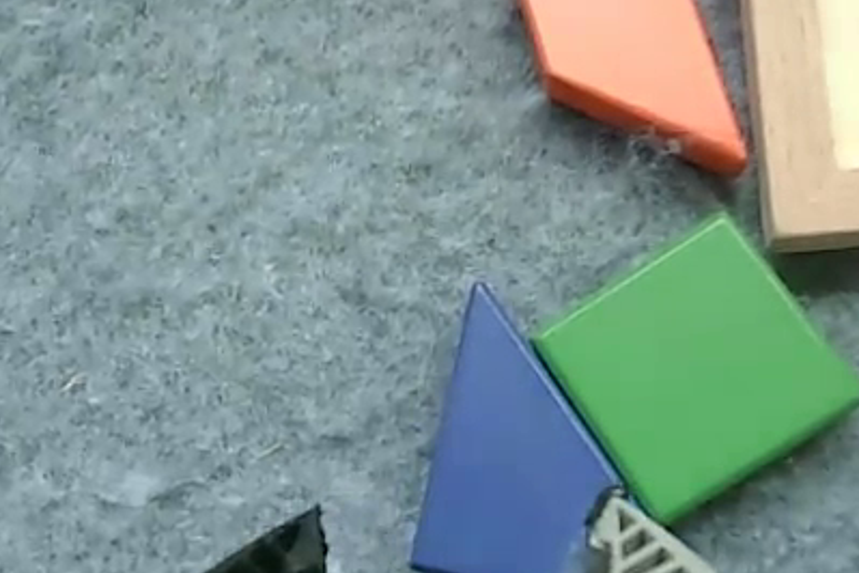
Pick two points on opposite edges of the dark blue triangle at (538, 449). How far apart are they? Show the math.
Physical span ~ 2.6 cm
Opposite edges: (440, 426), (612, 467)
Span in the image = sqrt((612 - 440)**2 + (467 - 426)**2) = 177 px
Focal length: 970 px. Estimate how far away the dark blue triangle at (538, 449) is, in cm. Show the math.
Distance = focal length * physical span / span in the image = 970 * 2.6 / 177 = 14.2 cm
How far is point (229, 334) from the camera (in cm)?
17.3
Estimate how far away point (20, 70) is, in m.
0.19
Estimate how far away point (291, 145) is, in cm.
17.6
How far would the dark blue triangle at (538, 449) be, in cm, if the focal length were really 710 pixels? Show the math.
Distance = focal length * physical span / span in the image = 710 * 2.6 / 177 = 10.4 cm
